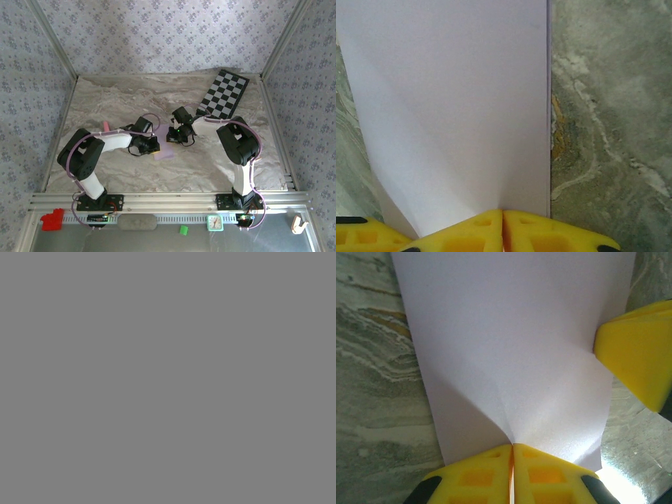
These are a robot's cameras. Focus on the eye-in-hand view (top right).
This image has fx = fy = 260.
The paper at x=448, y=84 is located 5.3 cm from the end effector's fingertips.
